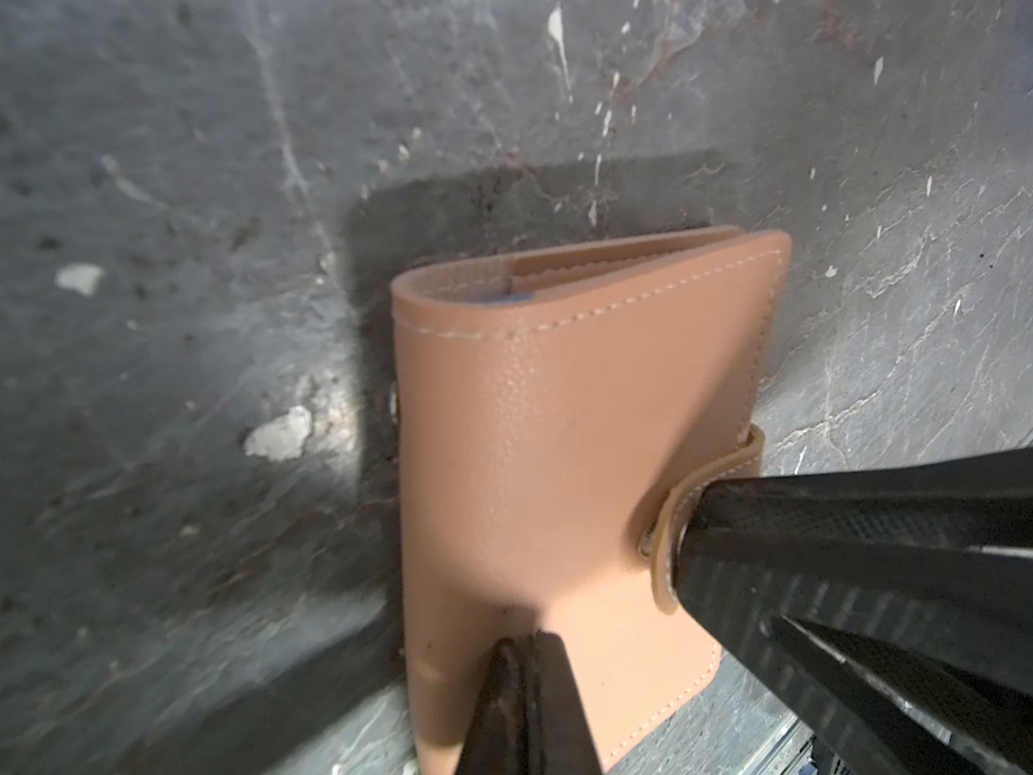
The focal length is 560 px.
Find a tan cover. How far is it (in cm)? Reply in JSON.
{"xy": [655, 331], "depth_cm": 8.5}
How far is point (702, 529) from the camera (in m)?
0.103
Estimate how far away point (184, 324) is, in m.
0.063
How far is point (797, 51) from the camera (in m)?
0.117
